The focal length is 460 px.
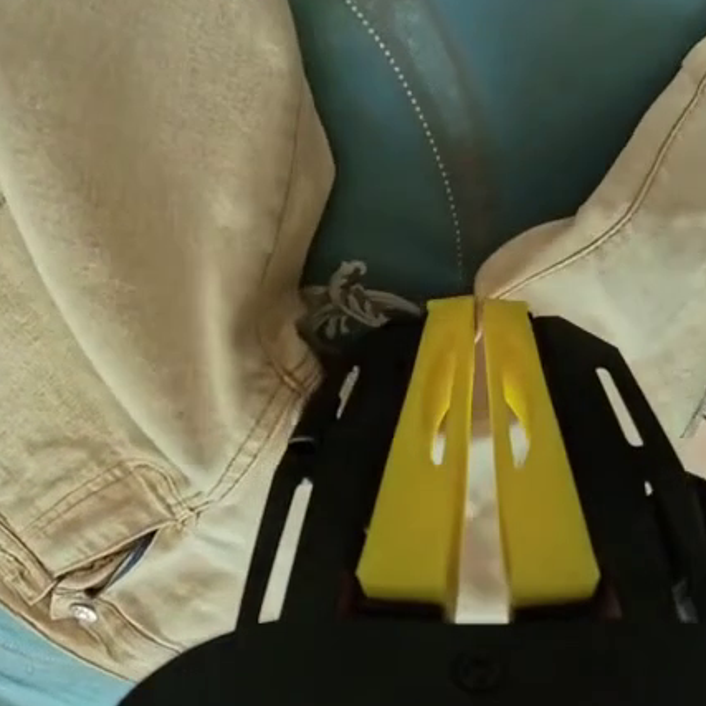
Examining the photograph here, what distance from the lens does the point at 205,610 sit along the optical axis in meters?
0.34

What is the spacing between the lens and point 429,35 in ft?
0.81

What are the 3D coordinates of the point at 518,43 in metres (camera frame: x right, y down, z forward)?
(0.099, -0.205, 0.249)

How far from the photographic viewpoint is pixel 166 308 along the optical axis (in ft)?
0.71

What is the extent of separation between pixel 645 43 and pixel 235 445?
0.39m

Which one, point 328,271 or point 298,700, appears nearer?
point 298,700

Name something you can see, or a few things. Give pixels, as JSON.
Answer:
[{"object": "pale beige-pink denim jeans", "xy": [126, 174]}]

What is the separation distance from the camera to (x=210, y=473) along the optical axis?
0.845 ft

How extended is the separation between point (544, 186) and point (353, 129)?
0.14 m

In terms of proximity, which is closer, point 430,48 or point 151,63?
point 151,63

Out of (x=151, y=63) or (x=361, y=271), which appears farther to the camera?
(x=361, y=271)

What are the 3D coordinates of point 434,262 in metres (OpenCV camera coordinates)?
(0.053, -0.061, 0.302)

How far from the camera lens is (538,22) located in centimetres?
24.4

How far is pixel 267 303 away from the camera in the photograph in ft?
0.82

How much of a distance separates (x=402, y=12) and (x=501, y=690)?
12.48 inches

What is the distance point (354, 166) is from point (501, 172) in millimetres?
98

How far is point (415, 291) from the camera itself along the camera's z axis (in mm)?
310

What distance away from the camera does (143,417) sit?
0.23m
